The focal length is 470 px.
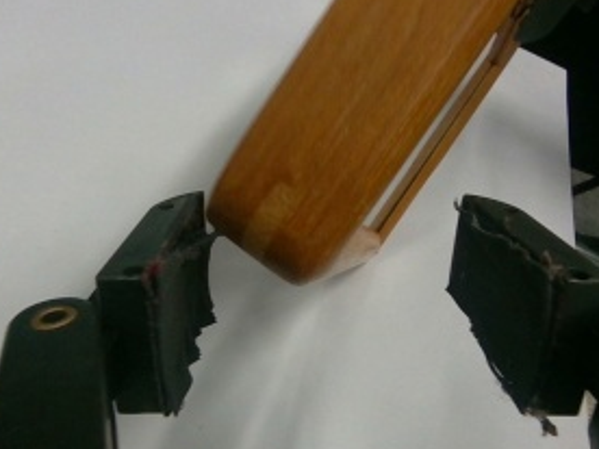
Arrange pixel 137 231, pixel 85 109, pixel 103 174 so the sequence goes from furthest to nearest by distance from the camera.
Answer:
pixel 85 109
pixel 103 174
pixel 137 231

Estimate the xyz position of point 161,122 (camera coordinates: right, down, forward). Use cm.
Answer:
(-7.4, -5.5, 25.1)

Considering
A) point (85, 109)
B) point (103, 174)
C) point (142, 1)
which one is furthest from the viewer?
point (142, 1)

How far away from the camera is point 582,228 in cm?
141.7

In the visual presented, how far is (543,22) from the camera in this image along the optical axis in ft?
0.510

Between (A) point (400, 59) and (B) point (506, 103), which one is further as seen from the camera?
(B) point (506, 103)

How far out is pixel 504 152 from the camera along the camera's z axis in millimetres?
326

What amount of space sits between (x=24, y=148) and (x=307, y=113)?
0.591 feet

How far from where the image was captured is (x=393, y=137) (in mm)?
88

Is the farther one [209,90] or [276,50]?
[276,50]

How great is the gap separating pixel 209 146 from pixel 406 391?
15.3 cm

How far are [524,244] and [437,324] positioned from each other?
0.473 feet

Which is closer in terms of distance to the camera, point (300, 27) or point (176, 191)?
point (176, 191)

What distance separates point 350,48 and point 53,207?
0.162m

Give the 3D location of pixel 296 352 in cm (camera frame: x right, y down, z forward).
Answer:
(-0.1, 5.1, 19.0)

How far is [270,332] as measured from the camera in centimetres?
19.2

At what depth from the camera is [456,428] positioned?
18.8 centimetres

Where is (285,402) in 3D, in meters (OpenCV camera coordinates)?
(-0.005, 0.066, 0.176)

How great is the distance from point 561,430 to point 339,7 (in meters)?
0.198

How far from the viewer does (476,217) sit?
9.6 cm

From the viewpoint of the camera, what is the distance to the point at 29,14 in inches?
10.95

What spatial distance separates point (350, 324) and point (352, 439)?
0.155 feet

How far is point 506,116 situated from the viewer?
0.361 meters
